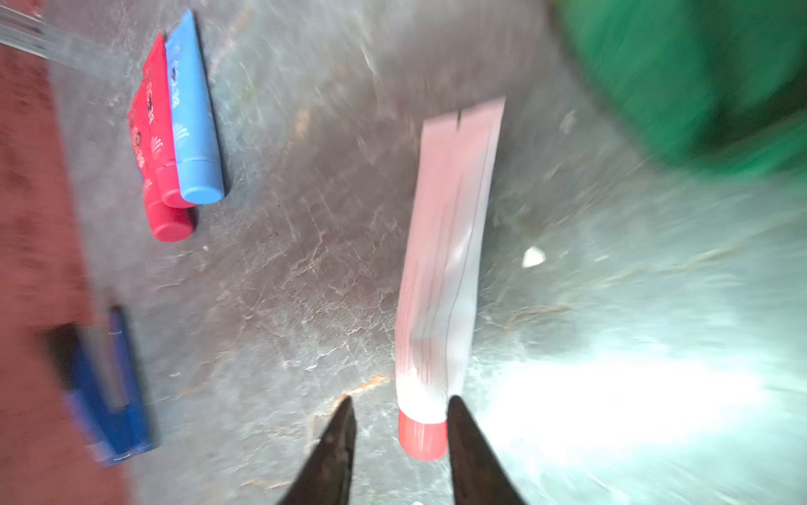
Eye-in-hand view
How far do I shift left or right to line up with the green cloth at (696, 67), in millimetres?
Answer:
113 millimetres right, roughly.
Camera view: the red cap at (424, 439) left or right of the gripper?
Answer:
My answer: right.
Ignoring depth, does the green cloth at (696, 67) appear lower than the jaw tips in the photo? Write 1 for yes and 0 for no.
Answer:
0.
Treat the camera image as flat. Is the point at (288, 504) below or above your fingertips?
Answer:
The point at (288, 504) appears below the fingertips in the camera image.
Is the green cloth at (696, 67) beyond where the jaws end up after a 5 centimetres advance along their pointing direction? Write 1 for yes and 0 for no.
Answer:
1
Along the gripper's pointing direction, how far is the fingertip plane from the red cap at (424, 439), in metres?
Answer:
The red cap at (424, 439): 0.022 metres.
